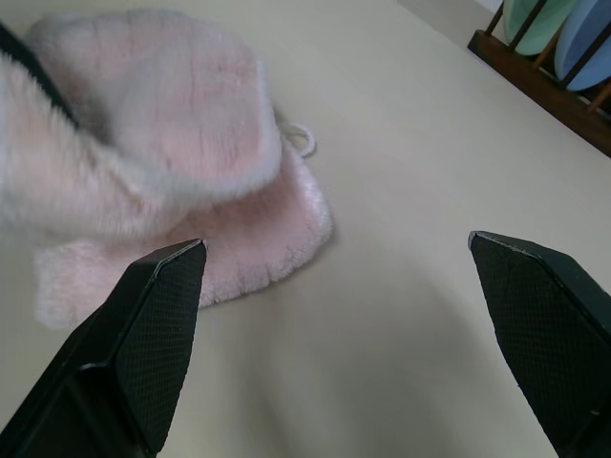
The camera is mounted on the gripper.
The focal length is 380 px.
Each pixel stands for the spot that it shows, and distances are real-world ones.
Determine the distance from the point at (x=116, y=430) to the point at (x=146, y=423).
~0.5 centimetres

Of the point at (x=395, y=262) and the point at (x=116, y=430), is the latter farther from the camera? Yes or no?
No

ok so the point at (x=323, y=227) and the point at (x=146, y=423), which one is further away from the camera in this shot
Probably the point at (x=323, y=227).

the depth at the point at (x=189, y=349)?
It's about 8.7 centimetres away.

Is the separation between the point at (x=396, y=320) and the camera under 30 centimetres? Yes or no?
Yes

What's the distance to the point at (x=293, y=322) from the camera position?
I'd say 16.1 centimetres.

